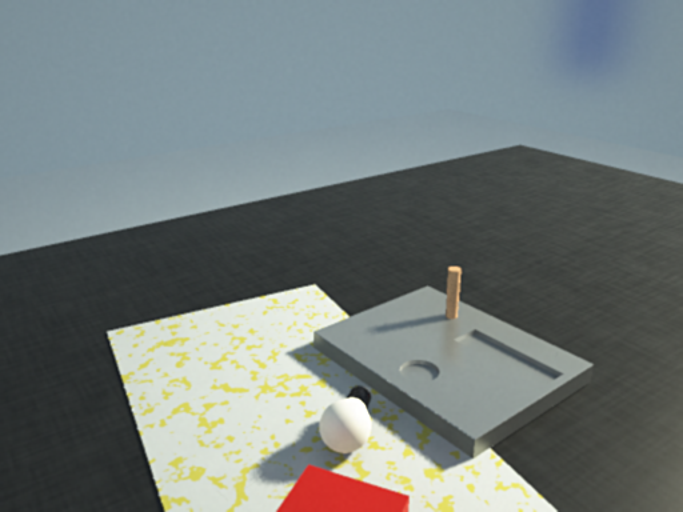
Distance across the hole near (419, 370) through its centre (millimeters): 31
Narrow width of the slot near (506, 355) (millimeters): 28
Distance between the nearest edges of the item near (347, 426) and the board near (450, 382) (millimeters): 24
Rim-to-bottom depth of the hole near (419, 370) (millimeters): 4
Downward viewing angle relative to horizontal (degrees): 23
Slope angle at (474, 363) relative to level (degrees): 0
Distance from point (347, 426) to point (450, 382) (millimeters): 104
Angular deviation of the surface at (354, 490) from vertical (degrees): 90
